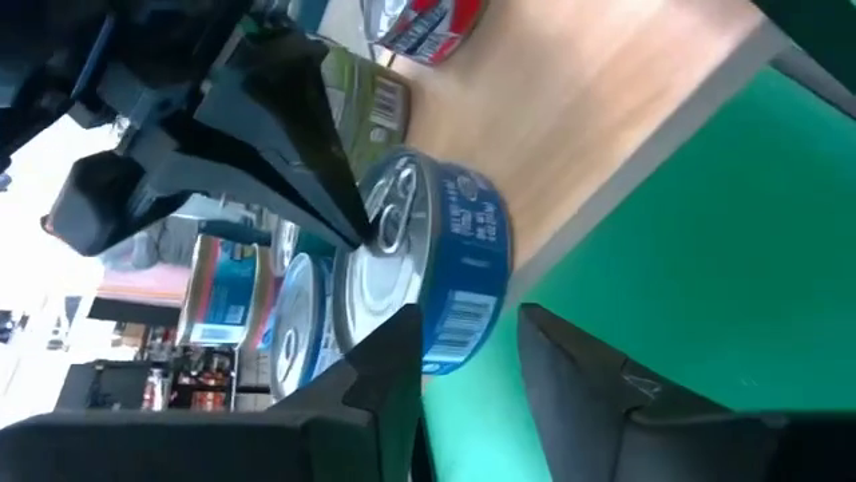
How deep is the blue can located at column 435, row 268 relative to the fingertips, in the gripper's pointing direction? about 1.2 inches
